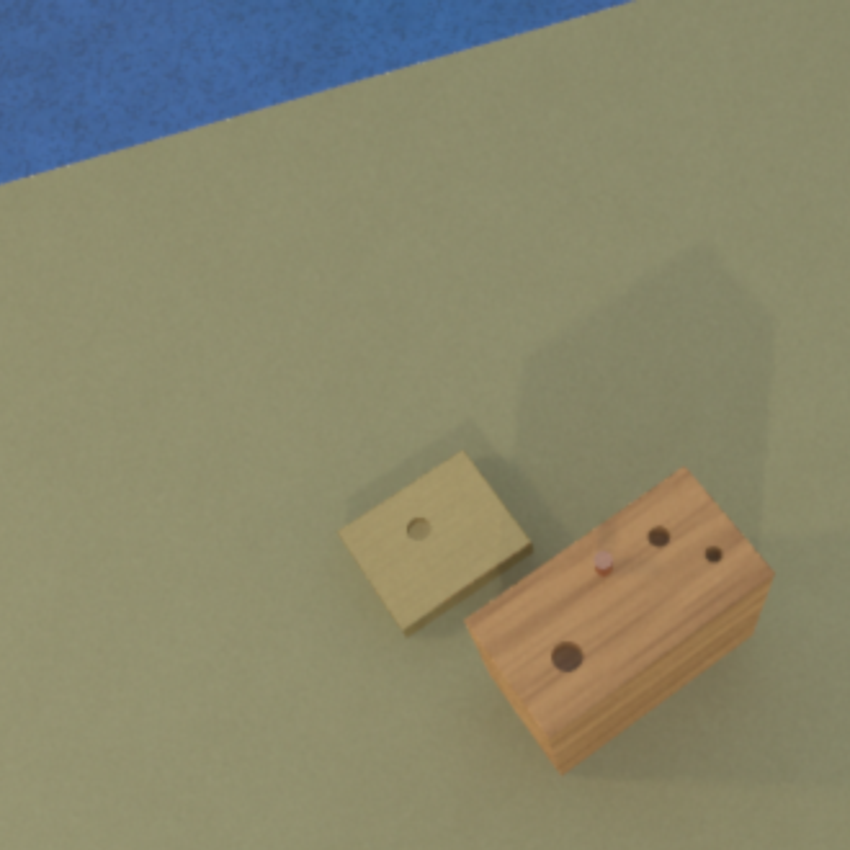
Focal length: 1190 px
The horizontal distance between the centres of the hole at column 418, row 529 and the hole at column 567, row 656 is 4 in.
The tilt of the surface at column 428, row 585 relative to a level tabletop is 0 deg.
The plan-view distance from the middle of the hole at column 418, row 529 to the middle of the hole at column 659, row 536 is 4 in.
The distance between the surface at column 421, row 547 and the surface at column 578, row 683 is 5 in.
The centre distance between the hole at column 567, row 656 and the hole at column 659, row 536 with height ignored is 2 in.
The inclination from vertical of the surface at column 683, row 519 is 89 deg.
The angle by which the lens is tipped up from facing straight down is 27 deg.
